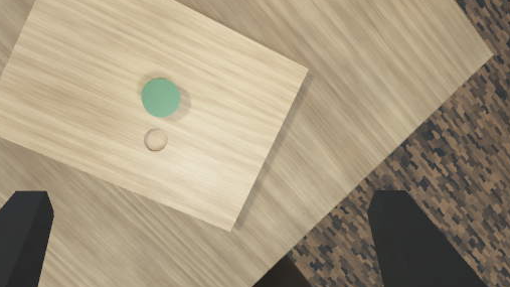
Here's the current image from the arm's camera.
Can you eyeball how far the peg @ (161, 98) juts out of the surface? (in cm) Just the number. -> 1.7
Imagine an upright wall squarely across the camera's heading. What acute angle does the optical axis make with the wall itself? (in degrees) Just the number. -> 18
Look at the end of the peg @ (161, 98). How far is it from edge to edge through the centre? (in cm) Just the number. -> 2.7
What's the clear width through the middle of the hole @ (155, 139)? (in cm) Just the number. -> 1.8
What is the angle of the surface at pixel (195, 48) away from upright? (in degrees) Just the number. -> 90
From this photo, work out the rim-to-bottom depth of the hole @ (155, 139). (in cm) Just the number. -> 0.5
